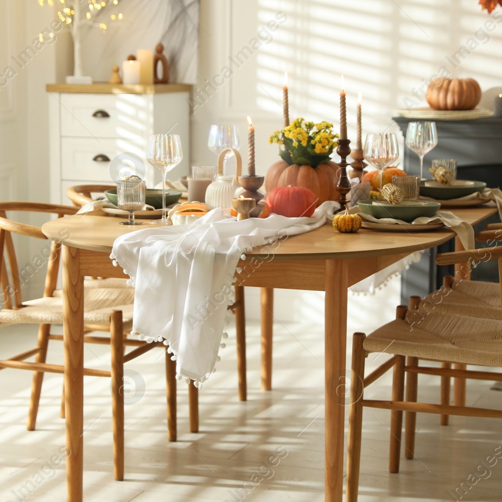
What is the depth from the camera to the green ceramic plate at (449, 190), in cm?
310.4
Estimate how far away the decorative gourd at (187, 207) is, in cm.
258.8
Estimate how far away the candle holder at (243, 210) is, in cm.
246.5
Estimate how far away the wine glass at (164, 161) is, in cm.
270.7
